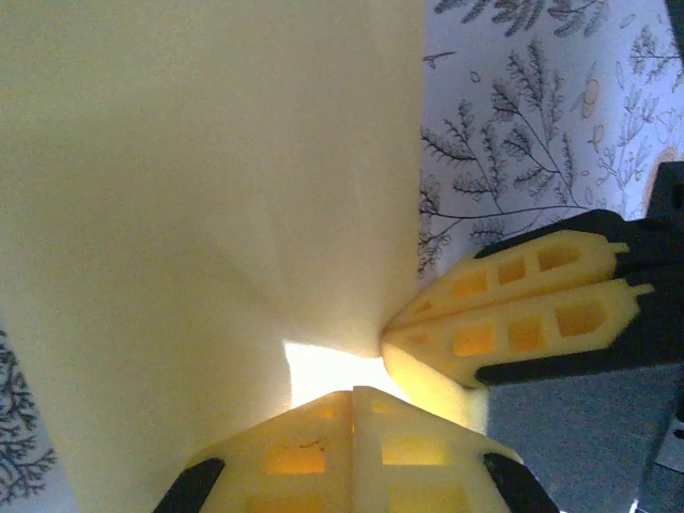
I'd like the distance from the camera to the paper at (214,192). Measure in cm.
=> 7.9
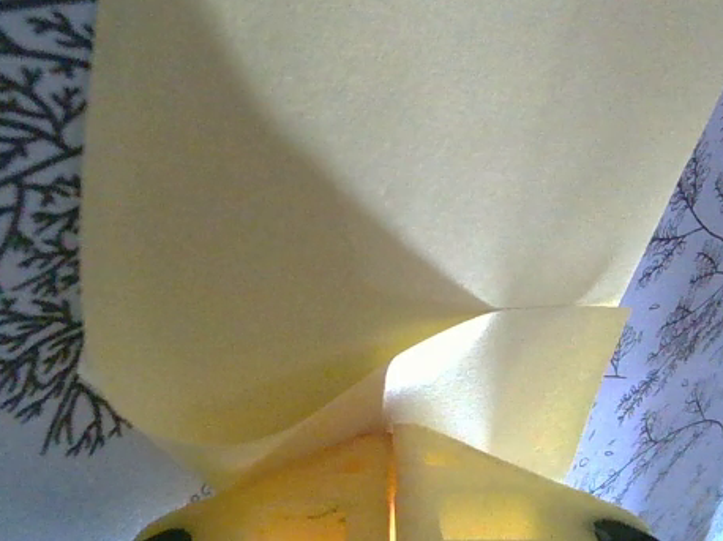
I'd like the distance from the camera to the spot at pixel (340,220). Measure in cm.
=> 6.8
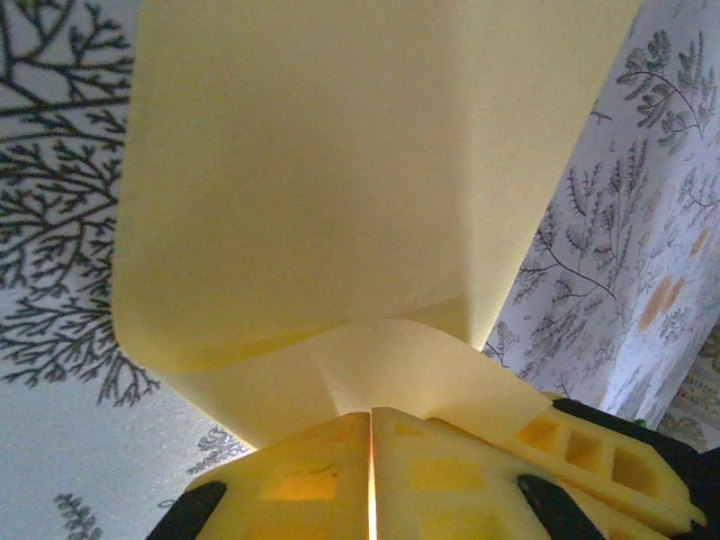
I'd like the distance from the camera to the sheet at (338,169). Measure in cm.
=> 7.2
